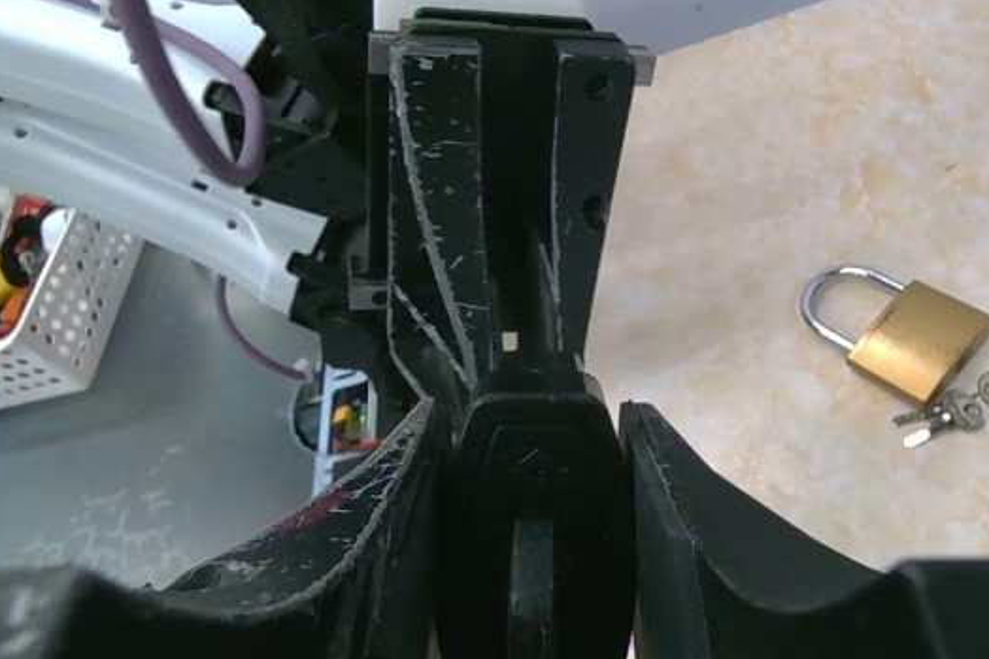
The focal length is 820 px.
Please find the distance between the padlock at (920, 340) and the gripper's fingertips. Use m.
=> 0.359 m
